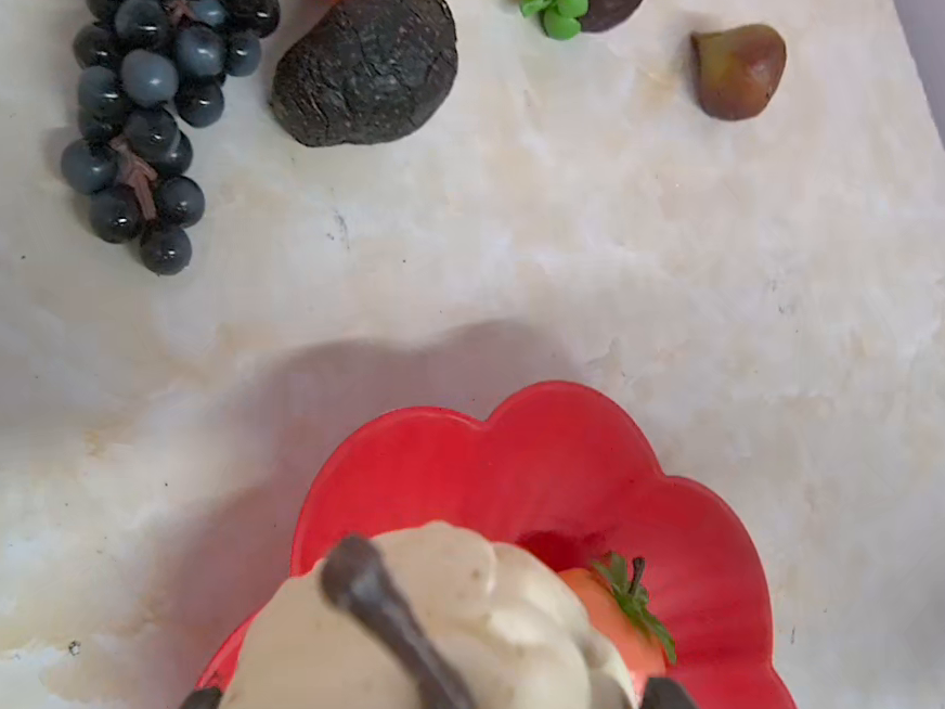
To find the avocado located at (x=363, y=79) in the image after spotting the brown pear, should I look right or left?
left
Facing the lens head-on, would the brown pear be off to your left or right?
left
